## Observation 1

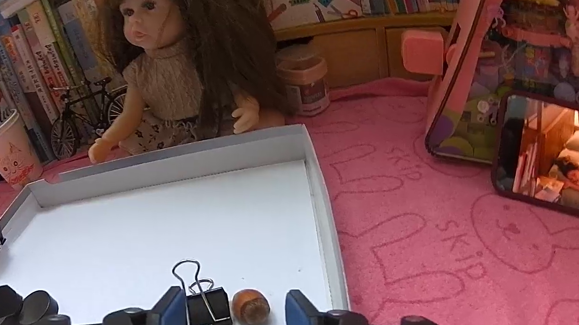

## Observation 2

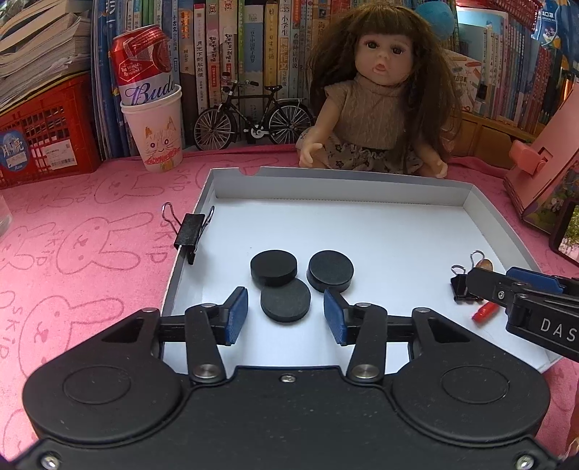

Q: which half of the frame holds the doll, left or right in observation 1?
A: left
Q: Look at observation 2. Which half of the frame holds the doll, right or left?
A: right
